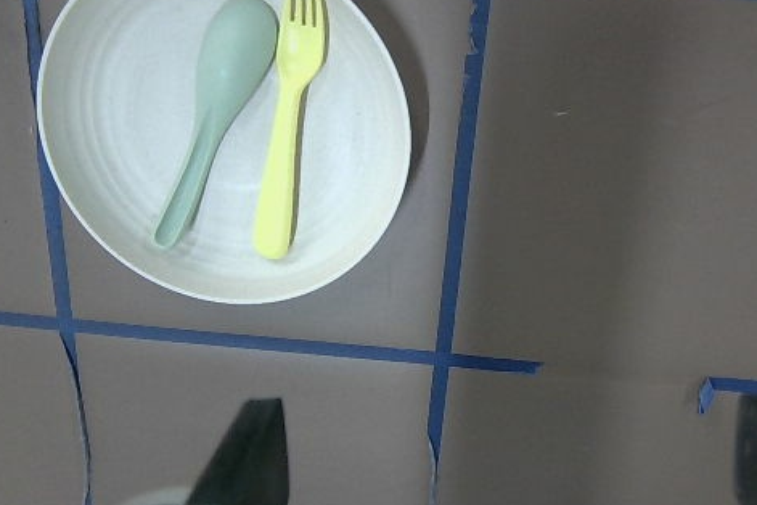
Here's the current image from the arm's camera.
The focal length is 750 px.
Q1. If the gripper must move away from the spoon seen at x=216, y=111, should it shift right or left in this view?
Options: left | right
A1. right

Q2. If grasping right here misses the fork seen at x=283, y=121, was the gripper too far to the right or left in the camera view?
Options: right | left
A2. right

